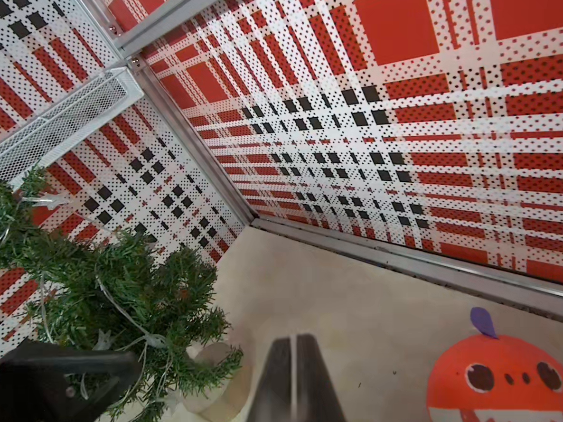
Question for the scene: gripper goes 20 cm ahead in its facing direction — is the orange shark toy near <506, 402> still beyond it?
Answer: no
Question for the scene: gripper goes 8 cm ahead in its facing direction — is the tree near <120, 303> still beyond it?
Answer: yes
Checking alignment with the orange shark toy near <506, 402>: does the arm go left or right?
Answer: right
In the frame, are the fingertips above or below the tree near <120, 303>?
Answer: below
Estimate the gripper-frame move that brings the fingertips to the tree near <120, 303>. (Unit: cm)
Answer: left by 18.8 cm; down by 17.8 cm; forward by 19.4 cm
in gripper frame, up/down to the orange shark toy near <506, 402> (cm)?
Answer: down by 18.7 cm
